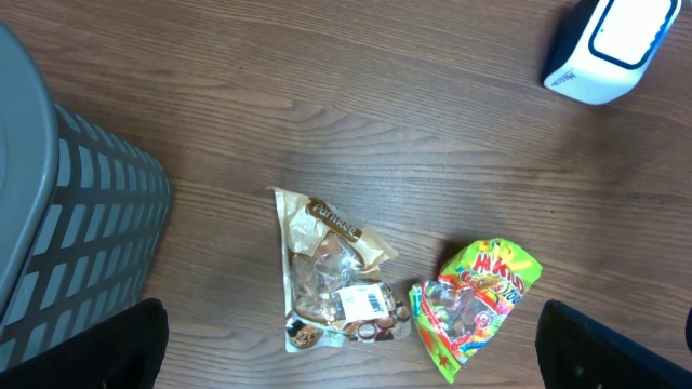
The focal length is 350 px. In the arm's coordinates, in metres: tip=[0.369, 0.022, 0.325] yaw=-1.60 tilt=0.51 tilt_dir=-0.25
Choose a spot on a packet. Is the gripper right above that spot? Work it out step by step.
Packet: pixel (462, 306)
Spot straight below the gripper: (314, 235)
Gap right in the picture: about 0.168 m
Gap up in the picture: about -0.080 m
Picture right, in the arm's axes = (cos(yaw), sin(yaw)) = (cos(-1.60), sin(-1.60)) = (-0.029, -1.000)
Picture up, in the arm's axes = (-sin(yaw), cos(yaw)) = (1.000, -0.029)
Move = gap right * picture right + gap up * picture up = 0.168 * (-0.029, -1.000) + (-0.080) * (1.000, -0.029) = (-0.085, -0.166) m
Goal = tip + move = (0.369, 0.022) + (-0.085, -0.166) = (0.284, -0.144) m
Length of the move = sqrt((-0.085)^2 + (-0.166)^2) = 0.186 m
Lined up (within 0.02 m)? 0.186 >= 0.02, so no
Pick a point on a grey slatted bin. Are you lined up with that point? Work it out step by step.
Grey slatted bin: pixel (84, 187)
Spot straight below the gripper: (314, 235)
Gap right in the picture: about -0.143 m
Gap up in the picture: about 0.043 m
Picture right, in the arm's axes = (cos(yaw), sin(yaw)) = (cos(-1.60), sin(-1.60)) = (-0.029, -1.000)
Picture up, in the arm's axes = (-sin(yaw), cos(yaw)) = (1.000, -0.029)
Move = gap right * picture right + gap up * picture up = -0.143 * (-0.029, -1.000) + 0.043 * (1.000, -0.029) = (0.047, 0.142) m
Goal = tip + move = (0.369, 0.022) + (0.047, 0.142) = (0.416, 0.164) m
Length of the move = sqrt(0.047^2 + 0.142^2) = 0.150 m
Lined up (within 0.02 m)? 0.150 >= 0.02, so no
